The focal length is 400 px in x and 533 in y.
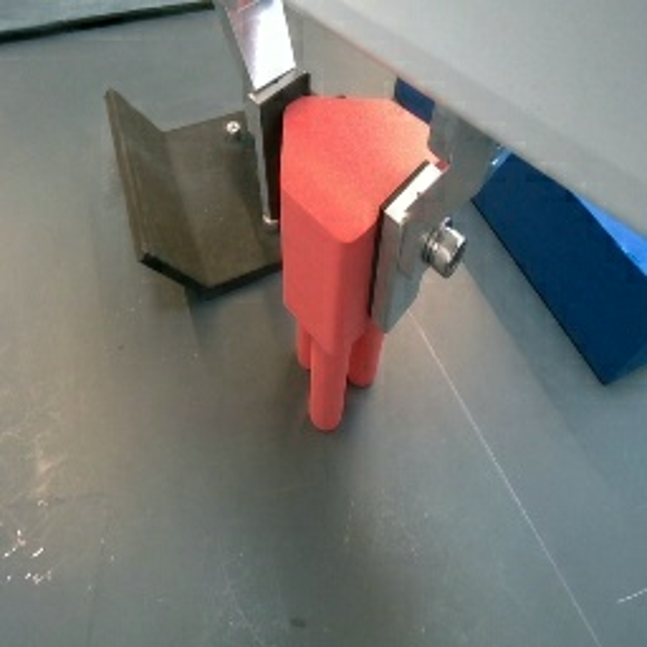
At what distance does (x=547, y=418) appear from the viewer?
0.643ft

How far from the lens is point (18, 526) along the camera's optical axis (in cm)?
16.2

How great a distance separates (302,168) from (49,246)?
191 millimetres

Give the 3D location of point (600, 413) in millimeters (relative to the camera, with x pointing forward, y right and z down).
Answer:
(199, 145, 34)

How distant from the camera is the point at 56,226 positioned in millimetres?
241

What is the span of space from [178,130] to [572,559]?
297 mm

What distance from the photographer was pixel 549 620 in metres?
0.155

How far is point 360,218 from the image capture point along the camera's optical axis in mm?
115

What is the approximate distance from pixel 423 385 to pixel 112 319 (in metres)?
0.167

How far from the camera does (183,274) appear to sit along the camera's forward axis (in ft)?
0.660

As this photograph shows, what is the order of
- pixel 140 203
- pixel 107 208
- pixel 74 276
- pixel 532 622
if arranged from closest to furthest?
pixel 532 622 < pixel 140 203 < pixel 74 276 < pixel 107 208

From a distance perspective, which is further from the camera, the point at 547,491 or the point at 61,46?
the point at 61,46

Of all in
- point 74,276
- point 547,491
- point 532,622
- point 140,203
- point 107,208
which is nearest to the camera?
point 532,622

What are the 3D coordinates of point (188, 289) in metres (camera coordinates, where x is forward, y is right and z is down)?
(0.223, -0.072, -0.014)

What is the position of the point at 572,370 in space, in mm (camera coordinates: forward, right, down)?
(210, 138, 19)

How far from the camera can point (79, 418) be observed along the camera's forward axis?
0.184m

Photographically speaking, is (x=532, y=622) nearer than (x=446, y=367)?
Yes

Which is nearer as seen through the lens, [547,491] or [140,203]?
[547,491]

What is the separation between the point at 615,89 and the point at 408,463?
0.477 ft

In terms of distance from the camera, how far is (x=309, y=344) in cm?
19.1

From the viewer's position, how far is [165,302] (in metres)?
0.218

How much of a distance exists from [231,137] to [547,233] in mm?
206

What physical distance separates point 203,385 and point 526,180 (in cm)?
19.8
